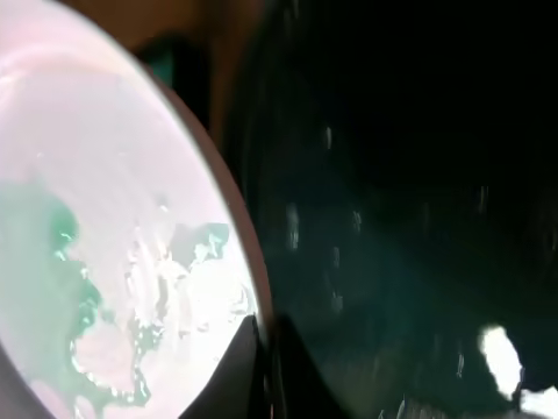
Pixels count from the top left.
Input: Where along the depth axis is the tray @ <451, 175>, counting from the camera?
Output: 20.8 centimeters
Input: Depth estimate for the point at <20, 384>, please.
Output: 16.4 centimeters
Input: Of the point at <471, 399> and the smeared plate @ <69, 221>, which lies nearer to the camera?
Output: the smeared plate @ <69, 221>
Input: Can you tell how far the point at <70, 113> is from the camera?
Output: 13.2 centimeters
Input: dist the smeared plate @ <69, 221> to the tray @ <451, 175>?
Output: 18.8 centimeters
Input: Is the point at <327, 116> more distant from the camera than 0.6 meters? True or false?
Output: false
